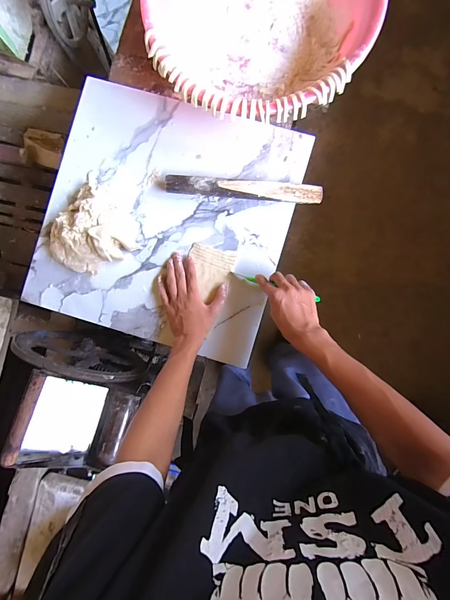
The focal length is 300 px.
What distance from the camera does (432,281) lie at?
1577 mm

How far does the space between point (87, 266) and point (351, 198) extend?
4.331ft

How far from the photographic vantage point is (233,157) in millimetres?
617

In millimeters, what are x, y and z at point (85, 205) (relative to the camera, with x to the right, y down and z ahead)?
(-263, -179, 564)

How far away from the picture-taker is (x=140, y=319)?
0.623 m

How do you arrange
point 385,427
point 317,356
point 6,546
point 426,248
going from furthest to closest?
point 426,248 → point 6,546 → point 317,356 → point 385,427

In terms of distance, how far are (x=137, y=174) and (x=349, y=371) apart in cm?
54.5

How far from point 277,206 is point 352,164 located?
1.068 m

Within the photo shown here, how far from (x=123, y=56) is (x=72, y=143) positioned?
220 millimetres

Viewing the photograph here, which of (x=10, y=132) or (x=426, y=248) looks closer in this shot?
(x=10, y=132)

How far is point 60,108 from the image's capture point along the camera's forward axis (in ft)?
2.730

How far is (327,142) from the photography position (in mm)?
1474

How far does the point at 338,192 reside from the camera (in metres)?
1.487

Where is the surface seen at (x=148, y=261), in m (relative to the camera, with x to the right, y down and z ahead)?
(-0.159, -0.080, 0.623)

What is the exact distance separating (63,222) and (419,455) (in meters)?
0.669

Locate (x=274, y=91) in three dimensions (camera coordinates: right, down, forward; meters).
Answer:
(0.103, -0.434, 0.620)

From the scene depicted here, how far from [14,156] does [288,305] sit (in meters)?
1.026

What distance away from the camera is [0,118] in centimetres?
97.5

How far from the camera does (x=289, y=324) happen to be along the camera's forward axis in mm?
508

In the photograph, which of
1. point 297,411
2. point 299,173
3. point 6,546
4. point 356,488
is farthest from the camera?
point 6,546

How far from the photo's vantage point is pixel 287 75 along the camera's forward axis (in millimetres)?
618

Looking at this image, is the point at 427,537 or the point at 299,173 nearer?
the point at 427,537

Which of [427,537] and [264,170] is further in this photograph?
[264,170]
